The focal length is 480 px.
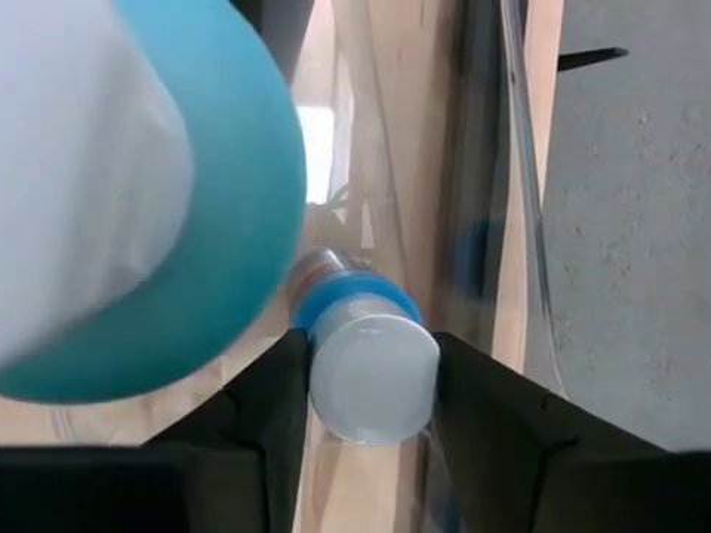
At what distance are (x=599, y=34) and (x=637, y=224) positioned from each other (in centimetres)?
46.1

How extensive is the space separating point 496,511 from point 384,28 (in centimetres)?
17.6

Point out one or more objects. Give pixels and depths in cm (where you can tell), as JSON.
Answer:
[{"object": "small blue bottle", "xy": [360, 356], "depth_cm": 9.0}, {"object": "larger teal bottle", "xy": [73, 193]}]

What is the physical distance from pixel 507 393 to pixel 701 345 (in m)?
1.522

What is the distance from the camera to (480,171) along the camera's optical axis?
0.657ft

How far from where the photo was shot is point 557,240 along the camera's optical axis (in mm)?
1180

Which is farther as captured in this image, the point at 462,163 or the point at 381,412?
the point at 462,163

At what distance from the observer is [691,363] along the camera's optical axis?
4.274ft

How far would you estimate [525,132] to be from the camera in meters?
0.201

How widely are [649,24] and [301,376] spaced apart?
143.3cm

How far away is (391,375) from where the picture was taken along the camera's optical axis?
3.60 inches

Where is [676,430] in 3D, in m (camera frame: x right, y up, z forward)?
(0.846, -0.434, 1.314)

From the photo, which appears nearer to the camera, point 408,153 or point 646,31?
point 408,153

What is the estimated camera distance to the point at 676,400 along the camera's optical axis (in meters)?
1.304

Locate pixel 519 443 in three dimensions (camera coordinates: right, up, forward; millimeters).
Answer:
(22, -24, 67)

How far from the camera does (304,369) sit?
88 millimetres

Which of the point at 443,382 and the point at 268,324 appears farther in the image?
the point at 268,324

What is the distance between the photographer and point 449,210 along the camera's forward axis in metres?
0.203
